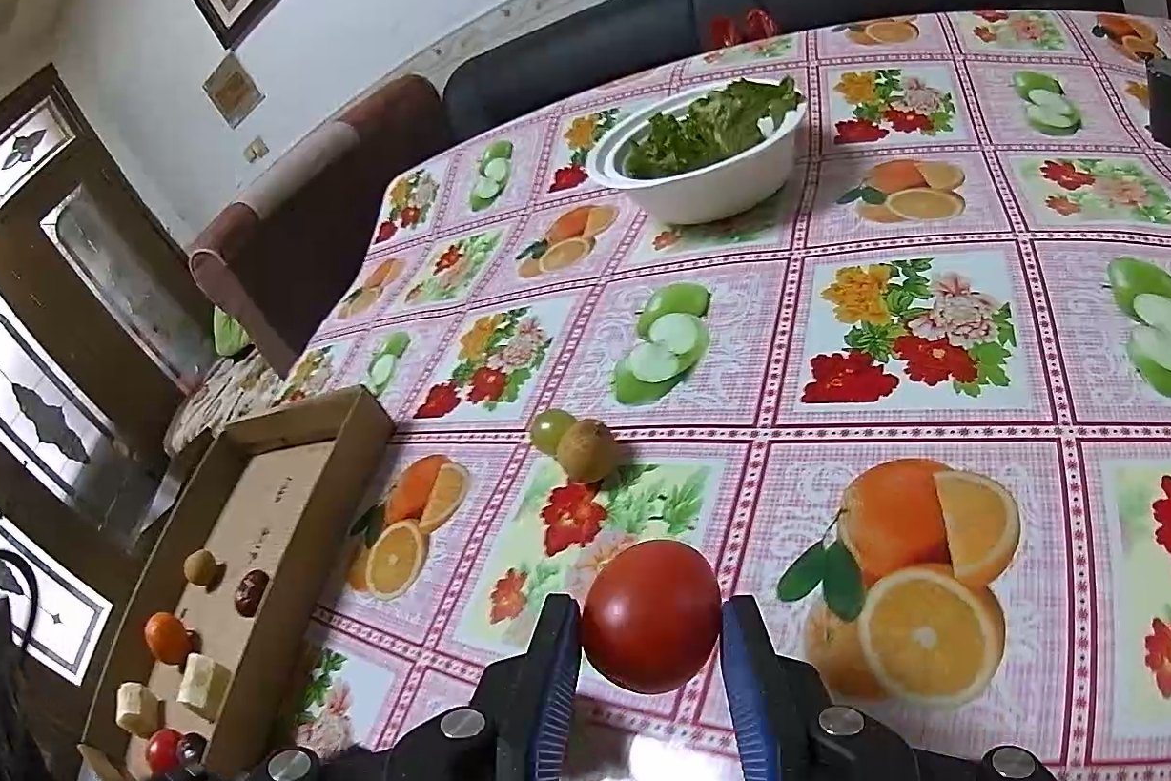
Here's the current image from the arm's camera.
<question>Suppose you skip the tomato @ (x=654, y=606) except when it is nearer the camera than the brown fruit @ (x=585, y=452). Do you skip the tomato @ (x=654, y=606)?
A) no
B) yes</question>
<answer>A</answer>
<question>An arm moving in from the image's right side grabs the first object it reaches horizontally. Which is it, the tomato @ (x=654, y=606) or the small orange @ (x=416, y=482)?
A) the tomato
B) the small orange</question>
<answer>A</answer>
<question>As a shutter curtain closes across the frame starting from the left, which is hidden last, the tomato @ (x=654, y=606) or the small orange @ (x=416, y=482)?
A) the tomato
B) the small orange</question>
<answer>A</answer>
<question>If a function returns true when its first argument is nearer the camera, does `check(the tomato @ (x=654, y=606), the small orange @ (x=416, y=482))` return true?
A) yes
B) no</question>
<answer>A</answer>
